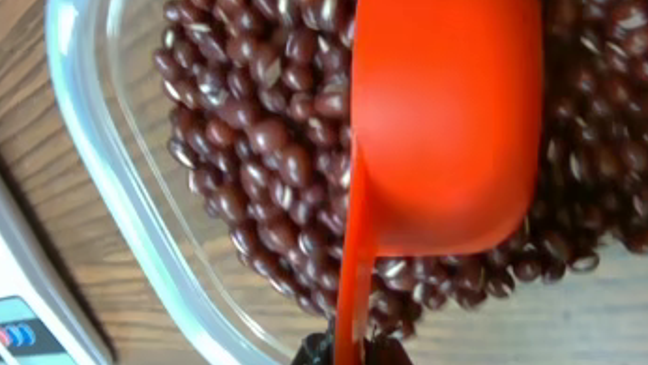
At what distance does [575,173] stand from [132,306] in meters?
0.242

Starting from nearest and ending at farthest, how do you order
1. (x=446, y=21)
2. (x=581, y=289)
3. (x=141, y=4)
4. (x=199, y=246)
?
(x=446, y=21) < (x=141, y=4) < (x=199, y=246) < (x=581, y=289)

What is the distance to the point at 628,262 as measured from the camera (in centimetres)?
16.0

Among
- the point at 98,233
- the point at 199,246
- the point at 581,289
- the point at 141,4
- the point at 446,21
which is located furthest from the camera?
the point at 98,233

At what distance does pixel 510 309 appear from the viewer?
7.36 inches

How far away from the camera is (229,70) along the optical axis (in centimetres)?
13.5

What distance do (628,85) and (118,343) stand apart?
11.34 inches

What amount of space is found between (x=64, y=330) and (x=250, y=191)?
0.700 ft

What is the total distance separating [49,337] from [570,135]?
0.290 metres

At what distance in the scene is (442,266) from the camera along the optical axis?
4.91 inches

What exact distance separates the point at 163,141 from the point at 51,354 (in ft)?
0.777

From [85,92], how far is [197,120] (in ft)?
0.081

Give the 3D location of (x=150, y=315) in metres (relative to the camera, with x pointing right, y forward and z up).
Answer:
(-0.081, 0.297, -0.062)

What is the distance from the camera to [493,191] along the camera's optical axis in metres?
0.098

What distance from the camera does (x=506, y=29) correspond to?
3.73 inches

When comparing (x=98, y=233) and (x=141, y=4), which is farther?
(x=98, y=233)

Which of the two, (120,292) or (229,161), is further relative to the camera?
(120,292)

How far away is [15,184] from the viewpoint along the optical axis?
0.308 meters

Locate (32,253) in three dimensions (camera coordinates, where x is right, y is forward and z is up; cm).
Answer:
(-14.0, 30.5, -3.4)

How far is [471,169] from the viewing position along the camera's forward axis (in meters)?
0.096

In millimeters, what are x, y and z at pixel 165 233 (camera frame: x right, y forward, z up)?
(-36, 142, -11)

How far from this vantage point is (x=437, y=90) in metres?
0.094

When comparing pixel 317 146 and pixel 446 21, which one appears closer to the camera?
pixel 446 21
